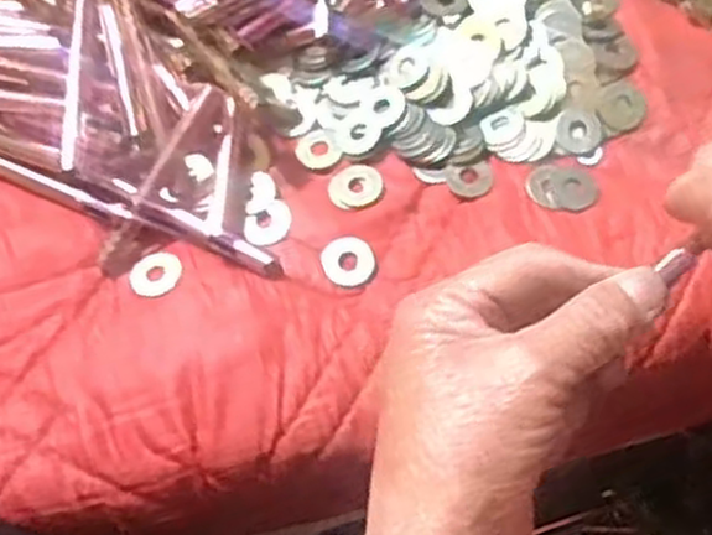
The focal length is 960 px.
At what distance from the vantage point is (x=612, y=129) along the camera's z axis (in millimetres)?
425

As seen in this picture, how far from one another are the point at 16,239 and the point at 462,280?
216 mm

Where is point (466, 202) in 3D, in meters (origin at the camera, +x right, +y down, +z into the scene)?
(0.048, -0.028, 0.417)

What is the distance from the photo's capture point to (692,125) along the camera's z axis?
424mm

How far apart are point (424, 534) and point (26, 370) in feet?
0.660

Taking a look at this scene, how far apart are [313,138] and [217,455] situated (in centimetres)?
14.7

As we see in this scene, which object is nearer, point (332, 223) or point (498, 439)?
point (498, 439)

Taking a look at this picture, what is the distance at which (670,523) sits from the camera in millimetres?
666

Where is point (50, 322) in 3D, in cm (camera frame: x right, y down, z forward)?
(-12.7, 2.3, 40.9)

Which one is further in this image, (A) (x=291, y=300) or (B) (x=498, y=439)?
(A) (x=291, y=300)

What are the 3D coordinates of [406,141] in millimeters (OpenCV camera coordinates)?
(23, -56, 430)

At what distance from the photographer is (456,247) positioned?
40.9cm

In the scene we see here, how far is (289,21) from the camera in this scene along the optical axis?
0.457m

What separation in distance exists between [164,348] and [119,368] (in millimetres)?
19

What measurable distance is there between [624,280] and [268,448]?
16.0 cm

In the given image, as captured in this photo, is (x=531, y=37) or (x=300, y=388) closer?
(x=300, y=388)

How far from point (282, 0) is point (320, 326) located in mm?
159

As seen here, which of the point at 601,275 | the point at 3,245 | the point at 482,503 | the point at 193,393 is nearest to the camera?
the point at 482,503

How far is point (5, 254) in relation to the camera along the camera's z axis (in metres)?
0.423

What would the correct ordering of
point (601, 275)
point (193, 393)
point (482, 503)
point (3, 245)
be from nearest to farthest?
1. point (482, 503)
2. point (601, 275)
3. point (193, 393)
4. point (3, 245)

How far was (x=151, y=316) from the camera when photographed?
0.402 metres

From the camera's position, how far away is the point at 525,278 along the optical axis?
31.2 centimetres

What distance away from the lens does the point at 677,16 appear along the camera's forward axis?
454 millimetres
